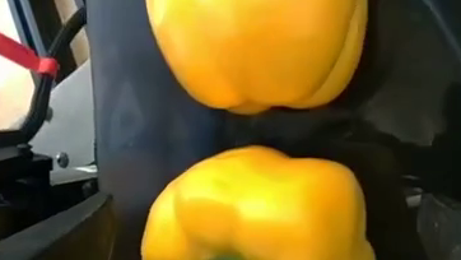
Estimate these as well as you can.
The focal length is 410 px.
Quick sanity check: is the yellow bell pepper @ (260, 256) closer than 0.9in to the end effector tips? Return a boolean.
true
